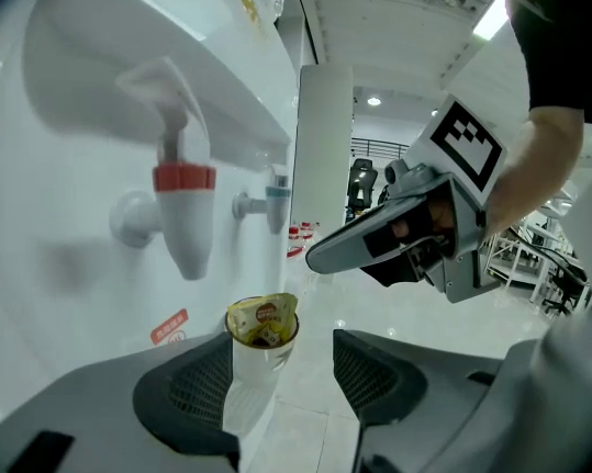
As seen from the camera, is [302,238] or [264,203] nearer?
[264,203]

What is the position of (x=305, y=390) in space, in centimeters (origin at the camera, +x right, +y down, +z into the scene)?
(5.1, 63.1, 51.9)

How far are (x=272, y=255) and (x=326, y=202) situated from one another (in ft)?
3.690

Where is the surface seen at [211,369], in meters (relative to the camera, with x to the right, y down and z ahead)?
(-0.039, 0.061, 0.057)

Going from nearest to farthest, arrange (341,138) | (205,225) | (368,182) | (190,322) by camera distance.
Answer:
(205,225)
(190,322)
(341,138)
(368,182)

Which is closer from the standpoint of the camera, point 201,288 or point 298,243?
point 201,288

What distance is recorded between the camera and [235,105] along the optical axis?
0.336 feet

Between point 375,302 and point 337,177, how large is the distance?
3.379 ft

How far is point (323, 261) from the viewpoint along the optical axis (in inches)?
6.02

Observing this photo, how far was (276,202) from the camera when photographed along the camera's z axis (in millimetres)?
152

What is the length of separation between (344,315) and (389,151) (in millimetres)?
6547

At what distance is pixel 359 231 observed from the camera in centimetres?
13.4

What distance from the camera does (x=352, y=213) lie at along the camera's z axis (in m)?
3.240

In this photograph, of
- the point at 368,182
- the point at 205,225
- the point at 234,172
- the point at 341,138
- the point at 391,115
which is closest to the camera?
the point at 205,225

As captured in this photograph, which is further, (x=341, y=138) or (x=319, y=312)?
(x=341, y=138)

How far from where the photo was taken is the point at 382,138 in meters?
5.387

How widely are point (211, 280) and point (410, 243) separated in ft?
0.574

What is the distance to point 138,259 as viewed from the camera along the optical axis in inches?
2.69

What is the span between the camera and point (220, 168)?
0.421 feet

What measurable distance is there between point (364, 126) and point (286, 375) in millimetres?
6892

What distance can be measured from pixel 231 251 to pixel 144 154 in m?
0.117

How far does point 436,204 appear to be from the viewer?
113 mm

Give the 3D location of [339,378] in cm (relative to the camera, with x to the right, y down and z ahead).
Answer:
(2.6, 7.9, 7.3)
